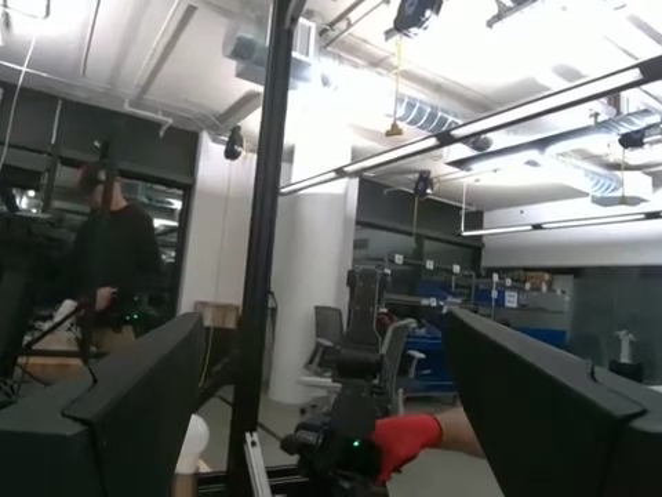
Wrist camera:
the point at <368, 199> distance to camera = 5.30 meters.
range offset the point at <316, 199> behind the point at <375, 104> = 1.38 meters.
the point at <104, 468>/the point at <406, 82> farther from lens = The point at <406, 82>.
the point at <643, 262> observed depth = 4.70 meters.
